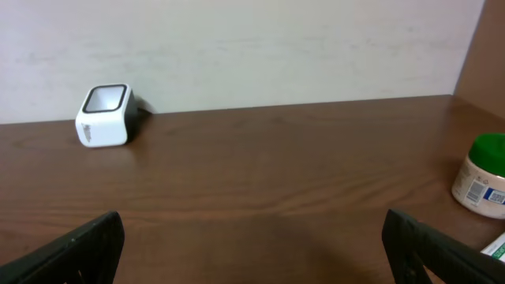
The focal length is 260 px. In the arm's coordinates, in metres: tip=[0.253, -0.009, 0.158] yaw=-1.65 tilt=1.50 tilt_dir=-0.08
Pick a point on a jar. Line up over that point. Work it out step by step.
Jar: at (479, 182)
Going straight down, the gripper lands: below the image
Gap right in the image ~ 0.255 m
Gap up in the image ~ 0.167 m
Image right, in the arm's axes = (cos(yaw), sin(yaw)) = (cos(-1.65), sin(-1.65)) = (-0.079, -0.997)
Image up, in the arm's axes = (-sin(yaw), cos(yaw)) = (0.997, -0.079)
Move = gap right * image right + gap up * image up = 0.255 * (-0.079, -0.997) + 0.167 * (0.997, -0.079) = (0.146, -0.267) m
New position = tip + move = (0.253, -0.009) + (0.146, -0.267) = (0.399, -0.276) m
Length of the move = sqrt(0.146**2 + (-0.267)**2) = 0.304 m
Already lined up (within 0.02 m)? 0.304 >= 0.02, so no
